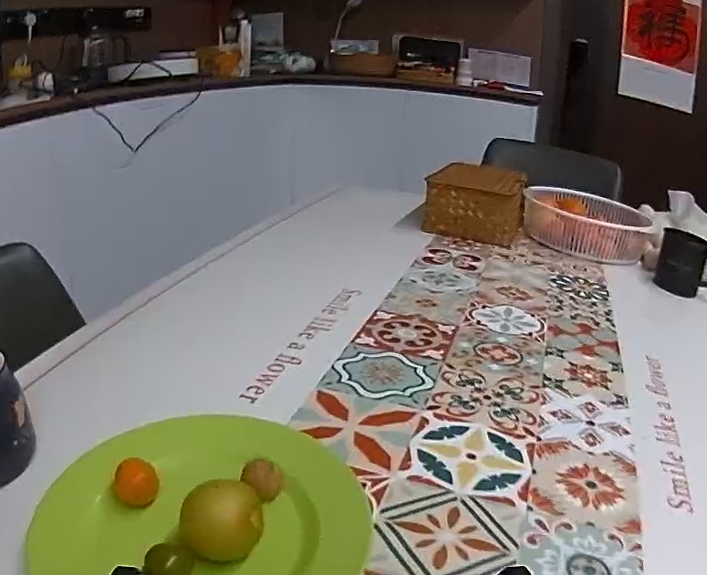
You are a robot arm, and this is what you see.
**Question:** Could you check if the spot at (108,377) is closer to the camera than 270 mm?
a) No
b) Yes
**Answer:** a

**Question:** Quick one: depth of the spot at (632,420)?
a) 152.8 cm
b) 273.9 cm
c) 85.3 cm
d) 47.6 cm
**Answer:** d

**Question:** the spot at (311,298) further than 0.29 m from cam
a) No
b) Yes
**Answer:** b

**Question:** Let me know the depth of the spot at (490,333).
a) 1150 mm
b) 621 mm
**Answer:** b

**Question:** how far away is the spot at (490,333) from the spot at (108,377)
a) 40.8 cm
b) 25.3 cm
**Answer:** a

